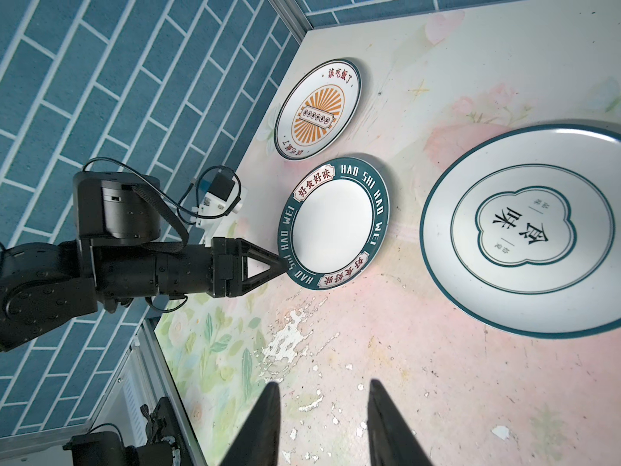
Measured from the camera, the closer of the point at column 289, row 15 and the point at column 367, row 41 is the point at column 367, row 41.
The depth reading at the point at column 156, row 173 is 20.8 inches.
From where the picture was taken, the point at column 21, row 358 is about 19.6 inches away.
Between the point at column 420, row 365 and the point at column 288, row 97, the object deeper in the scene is the point at column 288, row 97.
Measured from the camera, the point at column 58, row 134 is 16.7 inches away.
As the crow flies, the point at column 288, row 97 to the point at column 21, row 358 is 26.9 inches.
